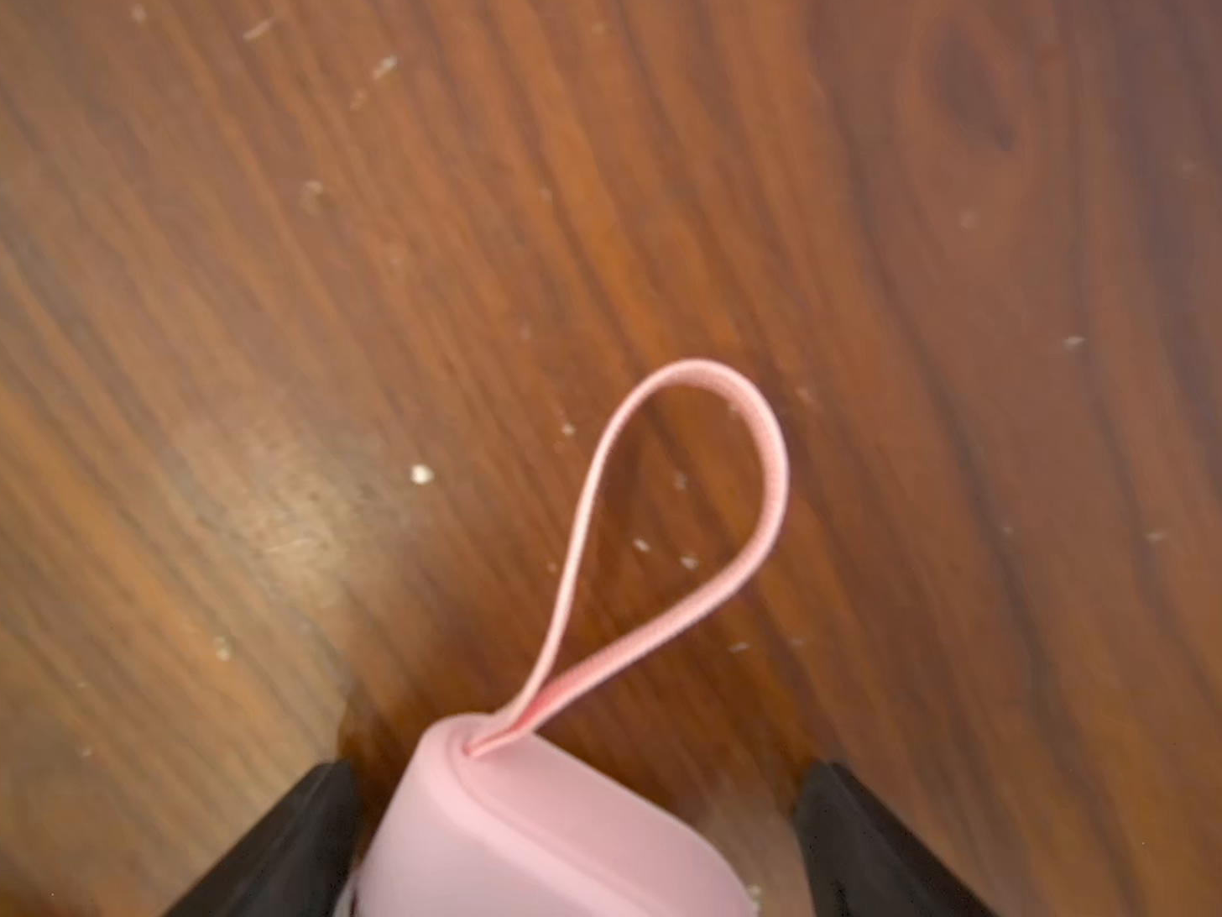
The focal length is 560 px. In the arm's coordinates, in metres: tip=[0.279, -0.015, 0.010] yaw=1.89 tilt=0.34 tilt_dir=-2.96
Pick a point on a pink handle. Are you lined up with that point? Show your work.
Pink handle: at (540, 701)
Where the gripper would land: (566, 772)
Error right in the picture: about -0.004 m
Error up in the picture: about 0.014 m
Picture right, in the arm's axes = (cos(yaw), sin(yaw)) = (cos(1.89), sin(1.89)) = (-0.314, 0.949)
Picture up, in the arm's axes = (-sin(yaw), cos(yaw)) = (-0.949, -0.314)
Move = error right * picture right + error up * picture up = -0.004 * (-0.314, 0.949) + 0.014 * (-0.949, -0.314) = (-0.012, -0.008) m
New position = tip + move = (0.279, -0.015) + (-0.012, -0.008) = (0.267, -0.023) m
Distance to move = sqrt((-0.012)^2 + (-0.008)^2) = 0.014 m
Lined up (within 0.02 m)? 0.014 < 0.02, so yes
